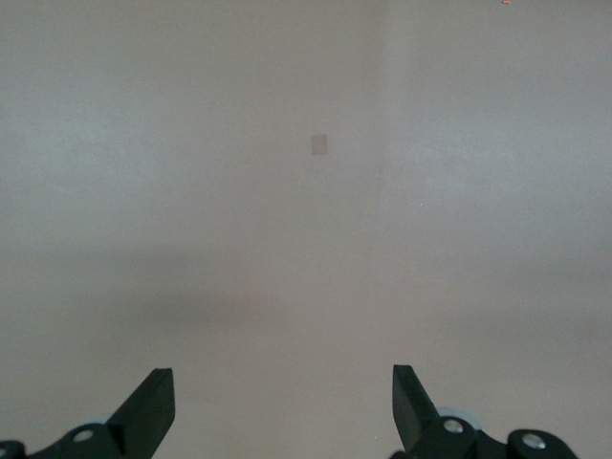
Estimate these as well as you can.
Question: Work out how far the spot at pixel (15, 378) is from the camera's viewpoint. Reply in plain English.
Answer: Its depth is about 58.2 centimetres.

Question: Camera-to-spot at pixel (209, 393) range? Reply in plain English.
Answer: Depth: 58.8 centimetres.

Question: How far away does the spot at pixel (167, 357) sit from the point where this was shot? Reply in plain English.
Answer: The depth is 58.2 centimetres.

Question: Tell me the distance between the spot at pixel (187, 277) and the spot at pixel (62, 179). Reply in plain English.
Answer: Around 23.9 centimetres.

